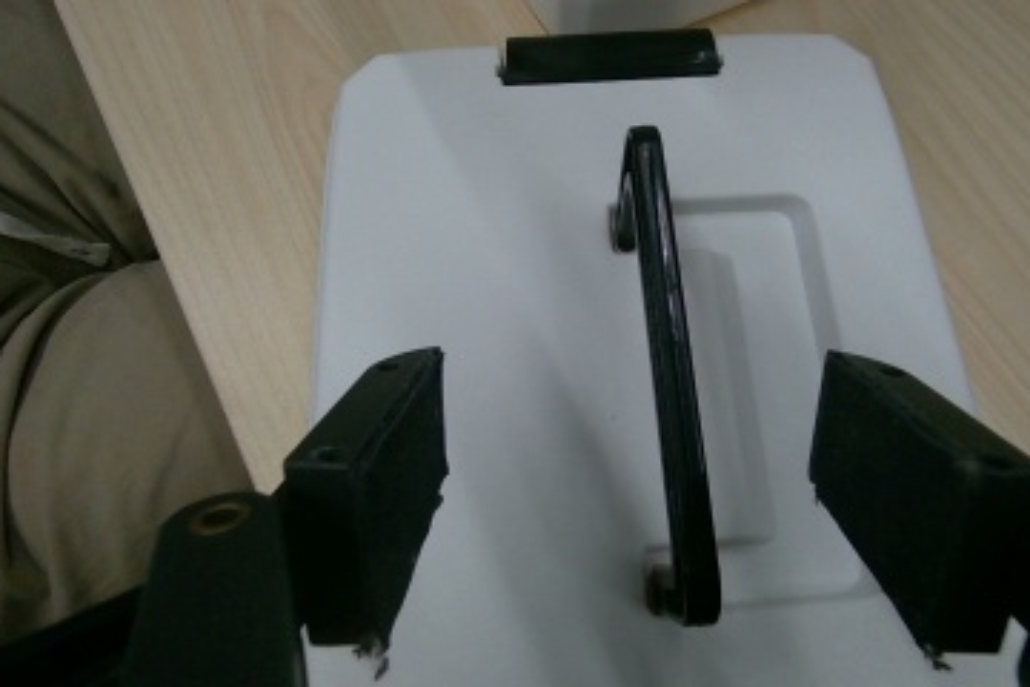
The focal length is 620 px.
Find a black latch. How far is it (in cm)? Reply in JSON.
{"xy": [613, 52], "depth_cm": 19.6}
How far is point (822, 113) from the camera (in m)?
0.193
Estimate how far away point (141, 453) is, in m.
0.274
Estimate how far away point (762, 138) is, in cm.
19.0
